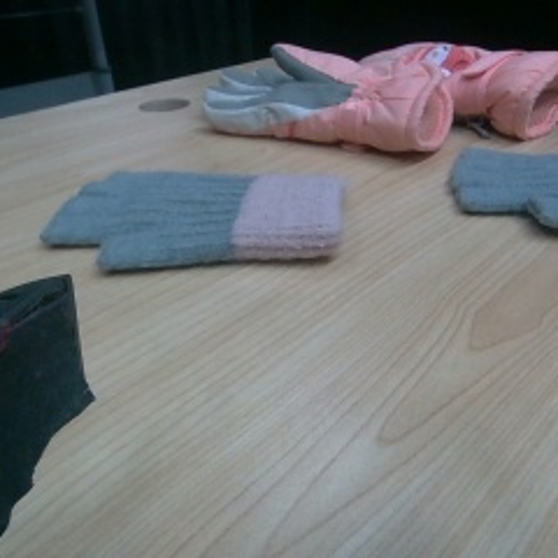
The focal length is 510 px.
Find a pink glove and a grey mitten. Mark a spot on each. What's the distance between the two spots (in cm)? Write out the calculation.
Pink glove: at (512, 87), depth: about 35.7 cm
Grey mitten: at (166, 219), depth: about 26.7 cm
Gap across the image: about 24.8 cm
Depth gap = 35.7 - 26.7 = 9.0 cm
Total distance = sqrt(gap across the image^2 + depth gap^2) = sqrt(24.8^2 + 9.0^2) = 26.4 cm
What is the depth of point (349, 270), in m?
0.240
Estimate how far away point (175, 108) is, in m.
0.489
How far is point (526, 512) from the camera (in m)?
0.138
